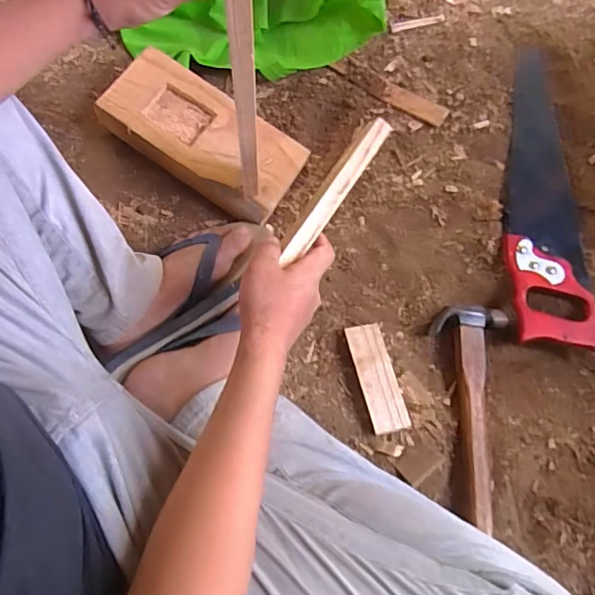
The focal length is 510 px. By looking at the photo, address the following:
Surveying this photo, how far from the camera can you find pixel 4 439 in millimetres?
300

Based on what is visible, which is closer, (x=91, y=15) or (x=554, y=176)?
(x=91, y=15)

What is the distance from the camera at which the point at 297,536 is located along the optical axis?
1.338ft

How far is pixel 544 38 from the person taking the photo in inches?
31.24

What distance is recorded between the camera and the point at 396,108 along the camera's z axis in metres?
0.744

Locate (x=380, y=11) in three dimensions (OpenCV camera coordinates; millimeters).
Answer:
(111, -401, 694)

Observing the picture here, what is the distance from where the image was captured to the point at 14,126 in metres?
0.424

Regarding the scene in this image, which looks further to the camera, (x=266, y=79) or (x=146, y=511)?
(x=266, y=79)

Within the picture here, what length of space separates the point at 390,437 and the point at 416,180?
33.5cm

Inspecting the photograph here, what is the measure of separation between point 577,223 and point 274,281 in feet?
1.593

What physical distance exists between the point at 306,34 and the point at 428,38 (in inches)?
7.67

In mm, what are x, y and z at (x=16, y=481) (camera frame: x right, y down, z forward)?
(-165, 105, 292)

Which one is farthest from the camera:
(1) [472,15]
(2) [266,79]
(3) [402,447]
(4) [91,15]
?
(1) [472,15]

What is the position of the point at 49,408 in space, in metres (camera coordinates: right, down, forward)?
(-0.180, 0.078, 0.357)

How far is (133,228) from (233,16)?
36.9 cm

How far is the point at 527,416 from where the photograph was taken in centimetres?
65.3

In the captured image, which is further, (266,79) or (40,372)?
(266,79)

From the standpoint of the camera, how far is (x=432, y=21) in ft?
2.579

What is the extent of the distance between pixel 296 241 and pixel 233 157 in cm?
21.0

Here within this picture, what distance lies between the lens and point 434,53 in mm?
776

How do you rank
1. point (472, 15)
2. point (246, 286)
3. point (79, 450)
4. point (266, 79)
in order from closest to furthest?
point (79, 450), point (246, 286), point (266, 79), point (472, 15)

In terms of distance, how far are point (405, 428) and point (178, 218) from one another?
38.0 cm

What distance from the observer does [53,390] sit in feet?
1.183
